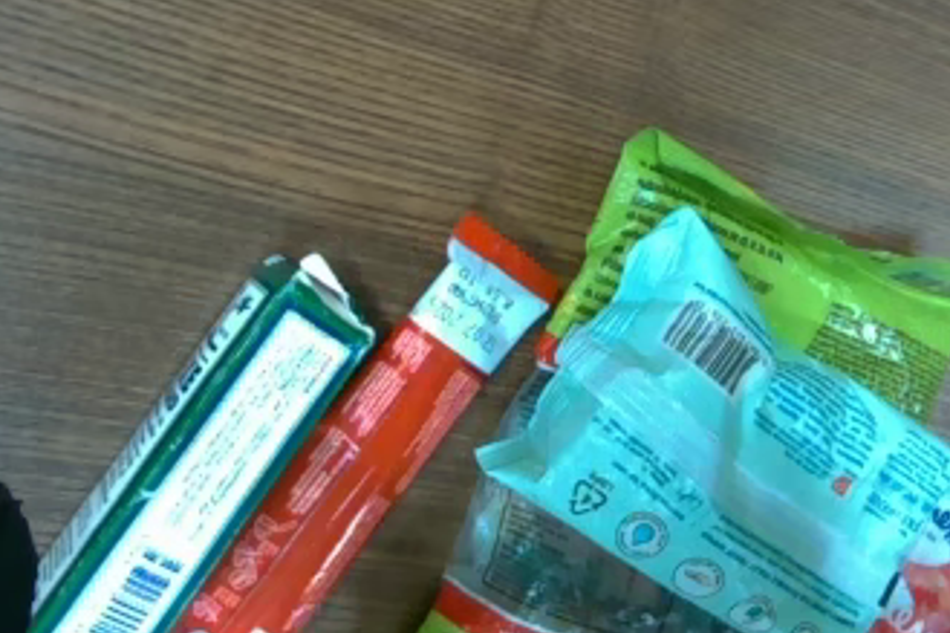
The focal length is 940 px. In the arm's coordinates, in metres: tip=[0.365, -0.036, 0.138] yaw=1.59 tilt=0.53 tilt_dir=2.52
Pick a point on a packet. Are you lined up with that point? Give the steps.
Packet: pixel (489, 299)
Where the gripper would land: (318, 332)
Error right in the image ≈ 0.046 m
Error up in the image ≈ 0.003 m
Image right, in the arm's axes = (cos(yaw), sin(yaw)) = (cos(1.59), sin(1.59)) = (-0.019, 1.000)
Image up, in the arm's axes = (-sin(yaw), cos(yaw)) = (-1.000, -0.019)
Move = error right * image right + error up * image up = 0.046 * (-0.019, 1.000) + 0.003 * (-1.000, -0.019) = (-0.004, 0.046) m
New position = tip + move = (0.365, -0.036) + (-0.004, 0.046) = (0.361, 0.010) m
Distance to move = sqrt((-0.004)^2 + 0.046^2) = 0.046 m
Lined up (within 0.02 m)? 0.046 >= 0.02, so no
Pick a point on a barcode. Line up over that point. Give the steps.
Barcode: pixel (708, 339)
Where the gripper would land: (318, 332)
Error right in the image ≈ 0.091 m
Error up in the image ≈ -0.004 m
Image right, in the arm's axes = (cos(yaw), sin(yaw)) = (cos(1.59), sin(1.59)) = (-0.019, 1.000)
Image up, in the arm's axes = (-sin(yaw), cos(yaw)) = (-1.000, -0.019)
Move = error right * image right + error up * image up = 0.091 * (-0.019, 1.000) + (-0.004) * (-1.000, -0.019) = (0.002, 0.091) m
New position = tip + move = (0.365, -0.036) + (0.002, 0.091) = (0.367, 0.055) m
Distance to move = sqrt(0.002^2 + 0.091^2) = 0.091 m
Lined up before the move (within 0.02 m)? 0.091 >= 0.02, so no
